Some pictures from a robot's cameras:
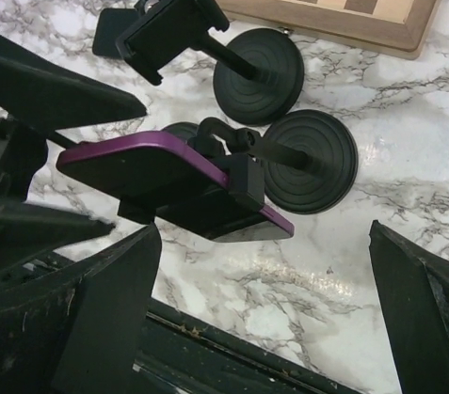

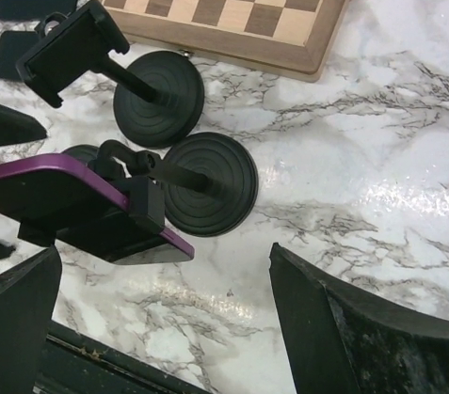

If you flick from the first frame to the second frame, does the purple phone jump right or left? left
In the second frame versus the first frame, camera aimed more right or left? right
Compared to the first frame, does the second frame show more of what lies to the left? no
